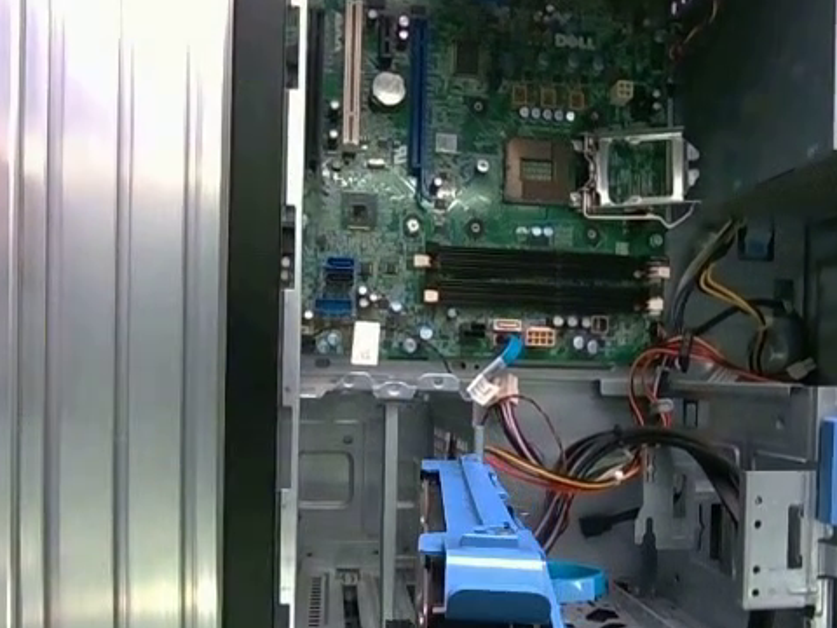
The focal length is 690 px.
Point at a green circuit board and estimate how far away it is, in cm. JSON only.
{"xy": [551, 67], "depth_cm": 43.1}
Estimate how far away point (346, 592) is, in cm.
38.3
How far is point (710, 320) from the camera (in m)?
0.458
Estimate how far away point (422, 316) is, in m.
0.419
